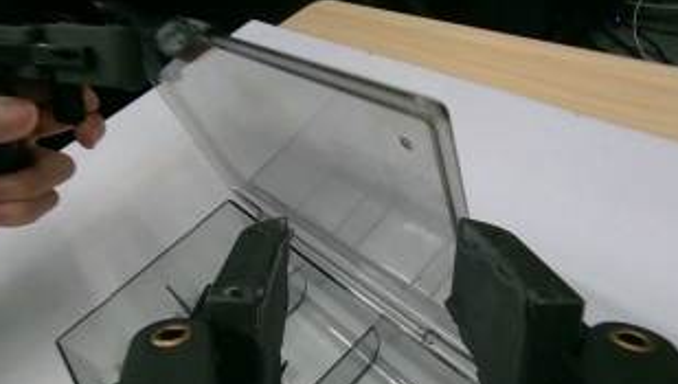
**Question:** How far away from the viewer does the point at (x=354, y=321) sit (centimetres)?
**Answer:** 25.0 centimetres

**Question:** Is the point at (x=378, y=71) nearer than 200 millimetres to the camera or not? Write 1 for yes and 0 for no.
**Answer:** 0

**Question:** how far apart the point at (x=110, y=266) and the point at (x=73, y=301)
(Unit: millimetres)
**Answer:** 35 millimetres

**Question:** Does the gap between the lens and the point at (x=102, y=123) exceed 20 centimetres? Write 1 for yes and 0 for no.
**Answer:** 1

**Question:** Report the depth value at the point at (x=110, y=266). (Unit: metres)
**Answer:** 0.345 metres

